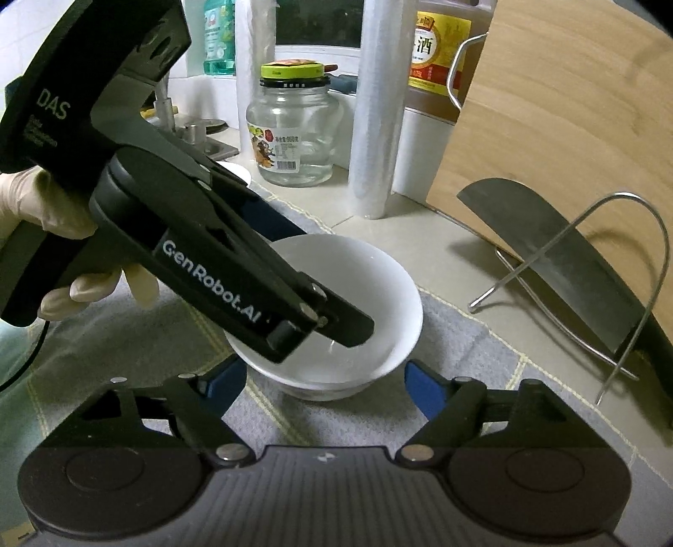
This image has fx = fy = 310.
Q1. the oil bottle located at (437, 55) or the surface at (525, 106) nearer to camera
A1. surface at (525, 106)

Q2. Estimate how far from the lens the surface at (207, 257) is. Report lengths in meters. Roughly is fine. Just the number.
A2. 0.08

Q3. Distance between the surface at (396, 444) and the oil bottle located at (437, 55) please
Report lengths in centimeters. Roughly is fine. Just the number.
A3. 34

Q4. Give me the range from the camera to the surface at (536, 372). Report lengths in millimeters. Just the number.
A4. 193

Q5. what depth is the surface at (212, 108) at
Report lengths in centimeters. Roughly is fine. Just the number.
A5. 57

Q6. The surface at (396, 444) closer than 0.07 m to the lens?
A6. nope

